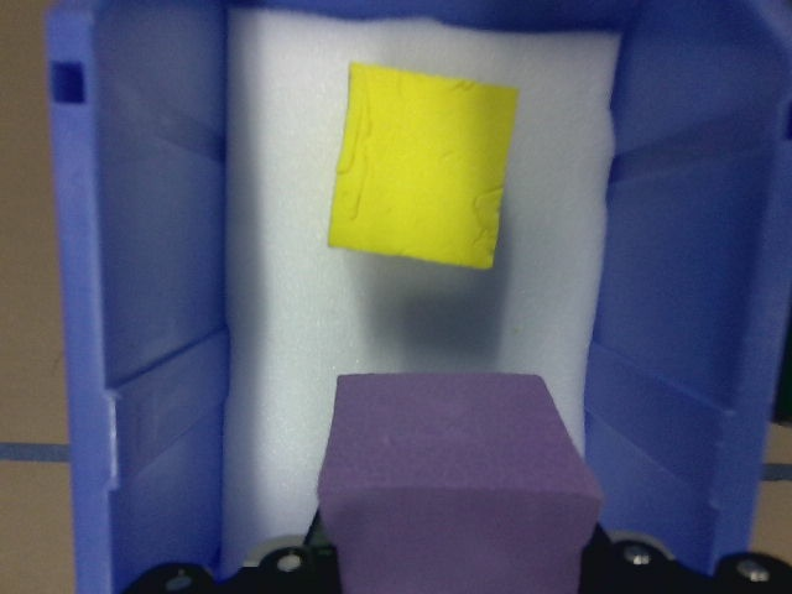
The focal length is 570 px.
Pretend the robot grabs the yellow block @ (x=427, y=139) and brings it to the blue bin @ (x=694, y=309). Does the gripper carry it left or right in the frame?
Right.
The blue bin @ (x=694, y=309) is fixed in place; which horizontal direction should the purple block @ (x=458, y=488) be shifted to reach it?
Right.
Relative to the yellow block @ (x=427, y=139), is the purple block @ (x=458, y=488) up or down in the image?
Down.
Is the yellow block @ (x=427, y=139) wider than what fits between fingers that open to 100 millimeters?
No.
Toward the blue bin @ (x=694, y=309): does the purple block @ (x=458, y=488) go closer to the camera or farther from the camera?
Farther.
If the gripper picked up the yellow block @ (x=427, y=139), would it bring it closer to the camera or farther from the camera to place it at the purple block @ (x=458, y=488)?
Closer.
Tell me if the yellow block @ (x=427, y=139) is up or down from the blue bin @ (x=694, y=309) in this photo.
Up.
